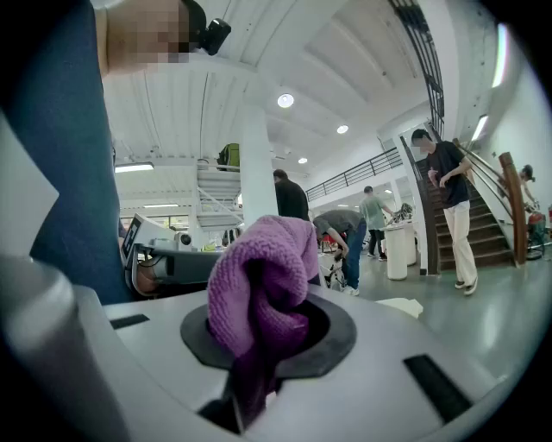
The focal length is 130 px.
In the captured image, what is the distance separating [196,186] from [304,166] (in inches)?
295.63

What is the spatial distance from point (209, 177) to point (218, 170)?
0.135 metres

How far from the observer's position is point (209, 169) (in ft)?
4.025

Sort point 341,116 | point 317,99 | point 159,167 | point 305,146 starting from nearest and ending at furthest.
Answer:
point 159,167, point 317,99, point 341,116, point 305,146

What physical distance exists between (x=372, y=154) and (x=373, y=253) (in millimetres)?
4581

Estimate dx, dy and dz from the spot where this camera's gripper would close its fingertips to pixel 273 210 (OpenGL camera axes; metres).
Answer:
(0.000, 0.122, -1.002)

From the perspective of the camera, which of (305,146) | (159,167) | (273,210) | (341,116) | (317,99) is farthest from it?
(305,146)

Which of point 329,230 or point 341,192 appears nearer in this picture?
point 329,230

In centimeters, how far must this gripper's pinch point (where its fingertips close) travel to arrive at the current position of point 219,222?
160.2

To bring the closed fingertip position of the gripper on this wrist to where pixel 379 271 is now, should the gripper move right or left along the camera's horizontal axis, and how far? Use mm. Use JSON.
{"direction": "right", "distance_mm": 1809}

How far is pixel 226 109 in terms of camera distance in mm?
1409

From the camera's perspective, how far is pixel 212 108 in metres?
1.346

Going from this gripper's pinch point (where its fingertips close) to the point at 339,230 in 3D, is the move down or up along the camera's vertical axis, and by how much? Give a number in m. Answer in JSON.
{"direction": "down", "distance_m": 0.106}

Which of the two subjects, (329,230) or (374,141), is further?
(374,141)

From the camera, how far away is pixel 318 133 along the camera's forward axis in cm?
523.7

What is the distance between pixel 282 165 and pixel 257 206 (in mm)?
6583

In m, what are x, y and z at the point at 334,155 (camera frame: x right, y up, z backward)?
(3.272, 3.429, -6.410)

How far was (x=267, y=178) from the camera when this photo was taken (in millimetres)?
1140

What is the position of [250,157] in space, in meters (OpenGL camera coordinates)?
(-0.216, 0.546, -1.102)

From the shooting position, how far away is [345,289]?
1408mm

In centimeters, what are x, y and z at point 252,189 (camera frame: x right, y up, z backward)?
(-18.4, 23.8, -105.6)

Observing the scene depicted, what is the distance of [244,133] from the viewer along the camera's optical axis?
1.122m

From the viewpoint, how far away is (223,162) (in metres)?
1.247

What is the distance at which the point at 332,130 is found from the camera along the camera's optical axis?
5049mm

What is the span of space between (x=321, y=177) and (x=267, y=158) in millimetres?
6893

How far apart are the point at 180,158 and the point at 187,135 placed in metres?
0.715

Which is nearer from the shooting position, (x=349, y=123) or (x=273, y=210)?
(x=273, y=210)
